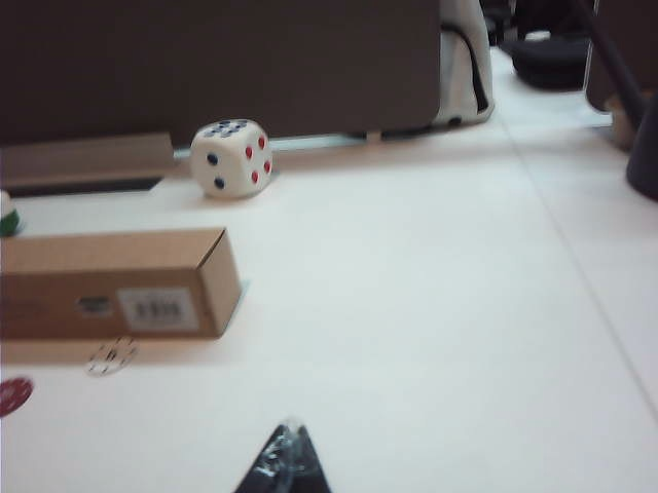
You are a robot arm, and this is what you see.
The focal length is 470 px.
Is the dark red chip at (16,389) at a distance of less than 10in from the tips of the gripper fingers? No
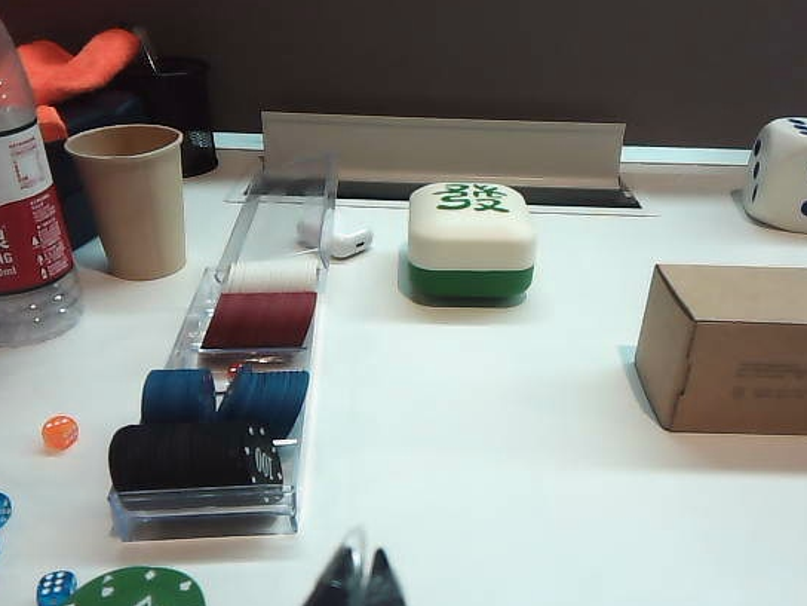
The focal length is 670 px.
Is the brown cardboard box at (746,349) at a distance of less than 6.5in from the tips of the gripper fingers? No
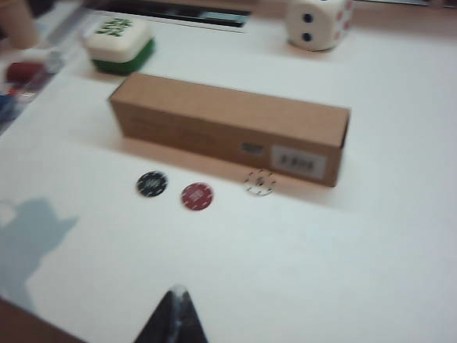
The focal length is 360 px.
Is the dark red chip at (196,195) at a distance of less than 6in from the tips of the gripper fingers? No
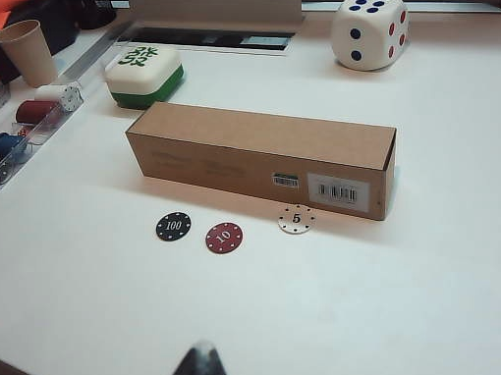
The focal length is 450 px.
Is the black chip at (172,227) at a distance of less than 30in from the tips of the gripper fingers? Yes
